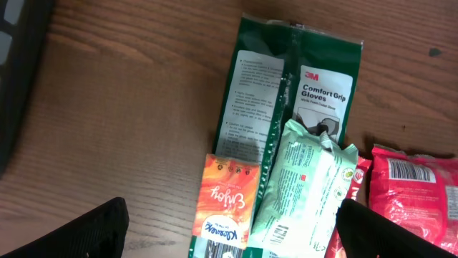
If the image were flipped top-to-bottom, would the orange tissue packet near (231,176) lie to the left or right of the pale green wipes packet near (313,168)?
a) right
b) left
b) left
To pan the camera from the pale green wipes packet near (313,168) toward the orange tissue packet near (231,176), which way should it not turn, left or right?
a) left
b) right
b) right
